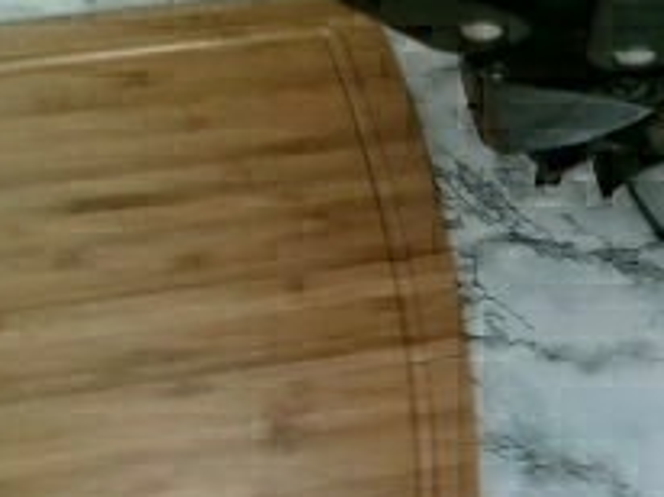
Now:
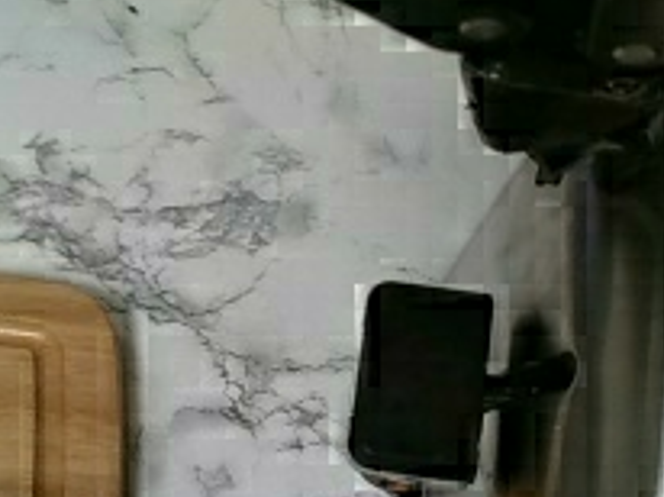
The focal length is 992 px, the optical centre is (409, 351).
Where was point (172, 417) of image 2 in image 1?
[425, 78]
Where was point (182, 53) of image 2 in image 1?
out of view
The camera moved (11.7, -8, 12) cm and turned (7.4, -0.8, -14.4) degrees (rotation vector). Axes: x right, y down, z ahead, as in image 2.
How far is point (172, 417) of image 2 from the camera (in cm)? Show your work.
Same point in image 1: (425, 78)
Lens distortion: small
Without the rotation = (425, 78) rotated by (-7.4, 0.8, 14.4) degrees = (488, 224)
Shift in x = 488 − 172 = 316 px
Pixels from centre = 488 − 409 = 79 px
Depth = (focal length × move right − pixels from centre × move ahead) ÷ shift = (992 × 11.7 − 79 × 12) ÷ 316 = (11606.4 − 948) ÷ 316 = 10658.4 ÷ 316 = 33.7 cm
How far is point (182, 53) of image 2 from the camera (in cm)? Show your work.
Same point in image 1: out of view, so can't triangulate
Depth by eye ≈ 37.0 cm
